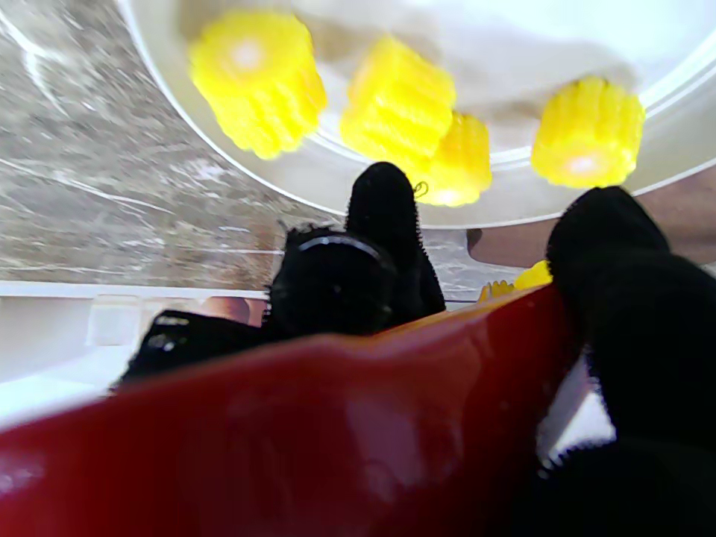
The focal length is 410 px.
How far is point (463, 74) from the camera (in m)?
0.183
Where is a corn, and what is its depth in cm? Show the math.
Position in the image: (254, 75)
Endpoints: (213, 110), (312, 50)
Apparent size = √((312 − 213)² + (110 − 50)²) = 116 px
Physical size ≈ 4.1 cm
Distance from the camera = focal length × physical size ÷ apparent size = 410 × 4.1 ÷ 116 = 14.5 cm
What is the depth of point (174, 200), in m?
0.313
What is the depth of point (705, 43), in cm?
16.4
